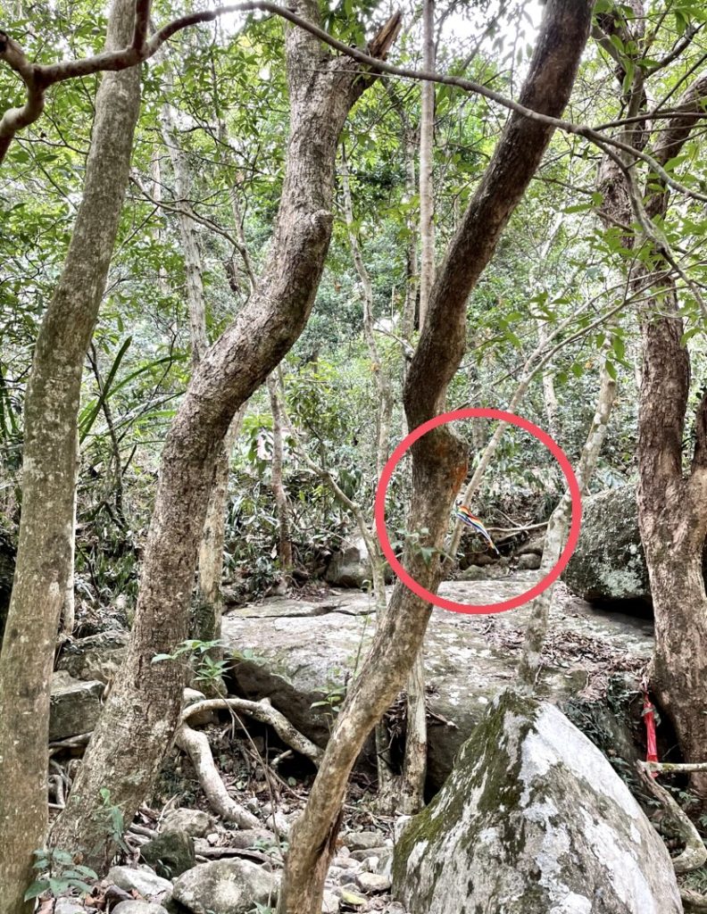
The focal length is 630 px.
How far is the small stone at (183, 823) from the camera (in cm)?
403.9
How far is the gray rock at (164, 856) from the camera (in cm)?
329.1
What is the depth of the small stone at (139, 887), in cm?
294.5
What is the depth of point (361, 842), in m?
4.223
